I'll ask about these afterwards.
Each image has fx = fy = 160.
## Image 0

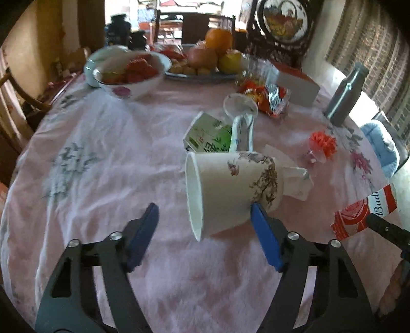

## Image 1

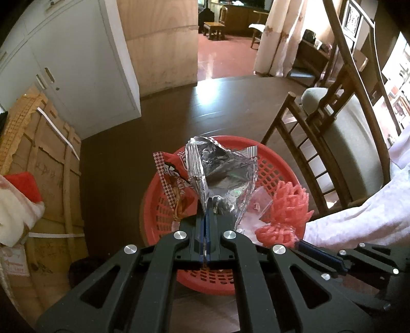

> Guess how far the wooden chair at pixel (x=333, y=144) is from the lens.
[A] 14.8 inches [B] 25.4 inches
[A]
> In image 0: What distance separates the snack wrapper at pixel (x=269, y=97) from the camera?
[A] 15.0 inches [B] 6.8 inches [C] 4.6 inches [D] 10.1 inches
[D]
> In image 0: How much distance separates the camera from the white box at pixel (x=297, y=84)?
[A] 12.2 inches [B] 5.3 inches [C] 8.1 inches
[A]
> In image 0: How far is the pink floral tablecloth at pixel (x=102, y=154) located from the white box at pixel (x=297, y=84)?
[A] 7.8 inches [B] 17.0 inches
[B]
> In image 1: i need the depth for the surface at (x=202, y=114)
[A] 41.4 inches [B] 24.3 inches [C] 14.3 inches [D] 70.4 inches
[A]
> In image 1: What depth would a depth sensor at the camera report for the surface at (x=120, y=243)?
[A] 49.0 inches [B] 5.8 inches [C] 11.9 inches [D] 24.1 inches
[D]
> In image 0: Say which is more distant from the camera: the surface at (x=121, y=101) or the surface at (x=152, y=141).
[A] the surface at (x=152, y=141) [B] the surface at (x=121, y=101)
[B]
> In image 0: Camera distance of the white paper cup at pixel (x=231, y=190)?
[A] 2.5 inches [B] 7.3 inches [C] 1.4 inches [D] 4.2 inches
[D]
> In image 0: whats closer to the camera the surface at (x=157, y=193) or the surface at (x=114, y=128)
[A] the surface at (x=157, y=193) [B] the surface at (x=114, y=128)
[A]
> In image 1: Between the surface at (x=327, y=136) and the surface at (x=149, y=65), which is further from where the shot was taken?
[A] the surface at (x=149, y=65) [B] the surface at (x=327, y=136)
[A]
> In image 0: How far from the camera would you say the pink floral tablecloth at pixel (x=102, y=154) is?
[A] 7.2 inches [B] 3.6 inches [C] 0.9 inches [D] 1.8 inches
[A]
